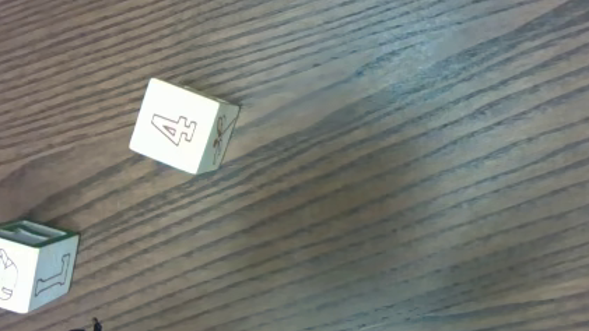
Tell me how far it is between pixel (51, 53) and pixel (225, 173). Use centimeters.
9.9
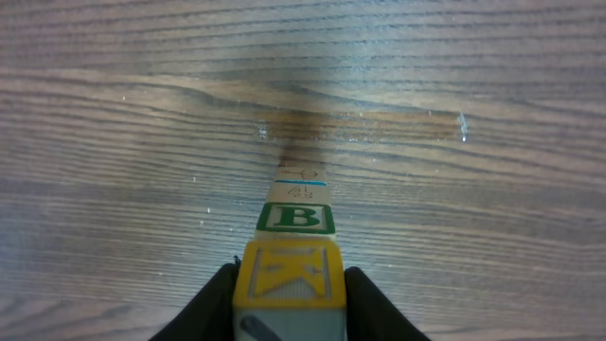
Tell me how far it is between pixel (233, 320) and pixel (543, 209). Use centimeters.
21.6
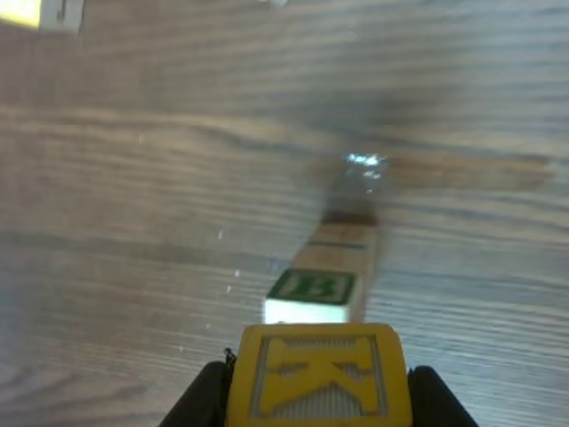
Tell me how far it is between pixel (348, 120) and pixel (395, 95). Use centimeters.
2.6
